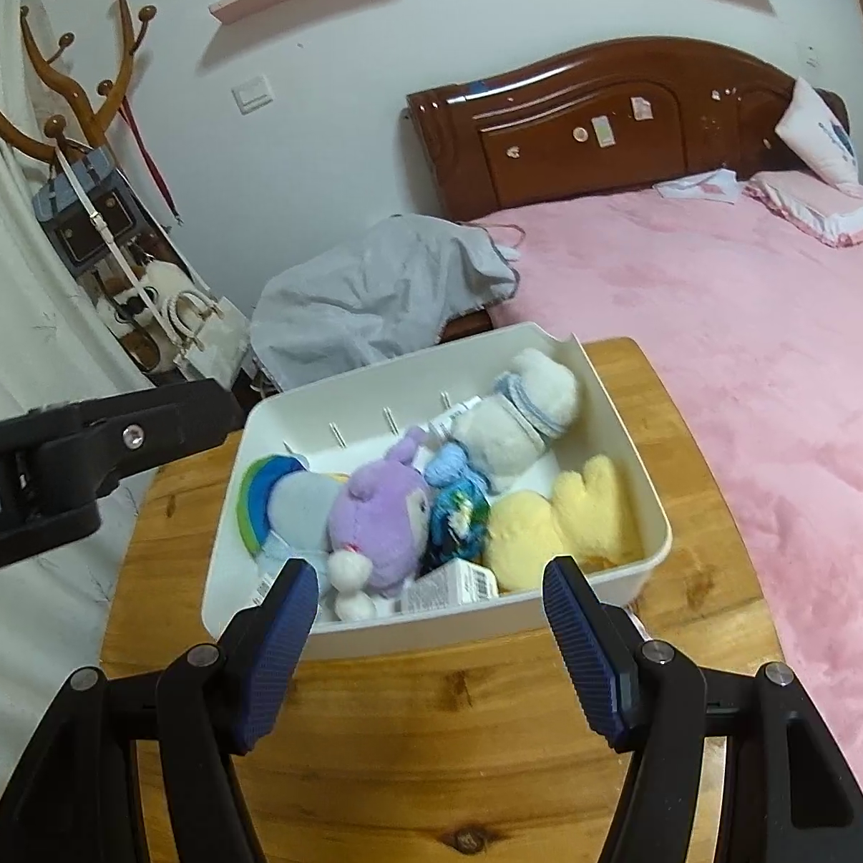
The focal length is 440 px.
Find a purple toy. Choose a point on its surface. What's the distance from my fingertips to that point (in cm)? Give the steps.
Where the fingertips would meet: pixel (433, 572), depth ≈ 12.9 cm
Purple toy: pixel (379, 519), depth ≈ 27.7 cm
Ahead = object depth - fingertip depth = 27.7 - 12.9 = 14.8 cm
Right of the fingertips ≈ -3.3 cm
Down from the fingertips ≈ 0.7 cm
Total distance = sqrt(ahead^2 + right^2 + down^2) = sqrt(14.8^2 + (-3.3)^2 + 0.7^2) = 15.2 cm
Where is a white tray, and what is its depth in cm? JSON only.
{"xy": [415, 386], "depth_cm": 41.0}
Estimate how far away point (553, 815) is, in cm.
19.7
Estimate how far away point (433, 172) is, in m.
0.924
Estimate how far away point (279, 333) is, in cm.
82.4
